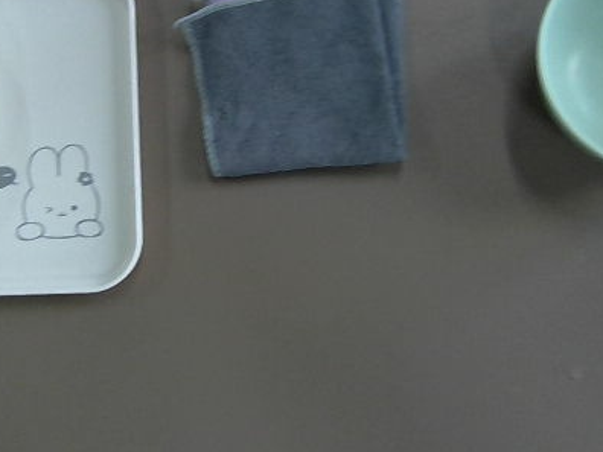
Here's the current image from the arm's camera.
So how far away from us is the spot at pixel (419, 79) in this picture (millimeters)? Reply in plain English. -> 439 millimetres or so.
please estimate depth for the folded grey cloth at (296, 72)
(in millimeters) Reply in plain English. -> Estimated at 441 millimetres.
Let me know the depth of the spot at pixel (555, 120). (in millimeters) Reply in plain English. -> 436 millimetres or so.
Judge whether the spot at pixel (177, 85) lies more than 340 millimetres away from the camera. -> Yes
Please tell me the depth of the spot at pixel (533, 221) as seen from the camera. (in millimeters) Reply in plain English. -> I'd estimate 434 millimetres.
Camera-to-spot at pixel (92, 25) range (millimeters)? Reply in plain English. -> It's roughly 458 millimetres from the lens.
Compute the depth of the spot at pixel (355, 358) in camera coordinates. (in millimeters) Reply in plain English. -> Roughly 436 millimetres.
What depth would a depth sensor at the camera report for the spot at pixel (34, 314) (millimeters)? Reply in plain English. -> The spot at pixel (34, 314) sits about 453 millimetres away.
